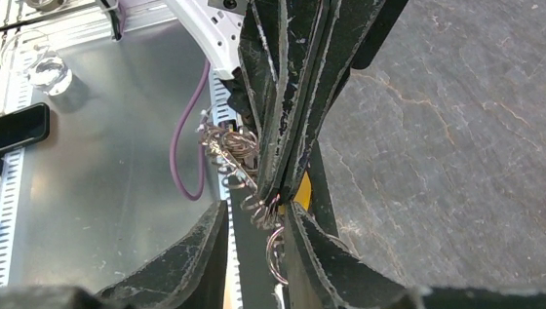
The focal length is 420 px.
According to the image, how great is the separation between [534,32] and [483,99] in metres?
0.147

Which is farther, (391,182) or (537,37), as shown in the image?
(537,37)

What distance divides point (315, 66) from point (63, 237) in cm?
61.3

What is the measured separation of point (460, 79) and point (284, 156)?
0.578 m

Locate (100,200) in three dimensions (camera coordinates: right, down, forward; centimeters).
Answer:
(-26.7, 7.1, 64.3)

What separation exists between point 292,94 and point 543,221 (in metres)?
0.525

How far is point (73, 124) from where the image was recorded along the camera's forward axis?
71.7cm

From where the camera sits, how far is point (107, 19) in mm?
813

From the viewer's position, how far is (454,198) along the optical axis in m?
0.559

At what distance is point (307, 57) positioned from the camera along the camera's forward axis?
133 mm

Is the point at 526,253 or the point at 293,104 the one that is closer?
the point at 293,104

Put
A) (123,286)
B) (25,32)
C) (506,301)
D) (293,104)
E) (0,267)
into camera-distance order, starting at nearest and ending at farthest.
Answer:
(506,301) → (123,286) → (293,104) → (0,267) → (25,32)

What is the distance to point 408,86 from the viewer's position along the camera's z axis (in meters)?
0.643

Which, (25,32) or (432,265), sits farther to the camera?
(25,32)

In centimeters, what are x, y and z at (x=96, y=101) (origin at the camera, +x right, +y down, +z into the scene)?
(-31.1, -9.2, 73.0)

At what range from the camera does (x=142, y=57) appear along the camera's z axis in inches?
29.71

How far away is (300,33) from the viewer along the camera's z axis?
131mm

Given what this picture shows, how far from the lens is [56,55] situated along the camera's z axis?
72.9 cm

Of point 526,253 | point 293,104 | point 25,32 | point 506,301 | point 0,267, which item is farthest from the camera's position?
point 25,32

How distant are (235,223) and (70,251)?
25.5 centimetres

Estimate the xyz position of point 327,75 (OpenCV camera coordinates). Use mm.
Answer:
(17, -25, 134)

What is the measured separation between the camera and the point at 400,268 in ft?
1.747

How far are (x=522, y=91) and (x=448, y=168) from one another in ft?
0.537
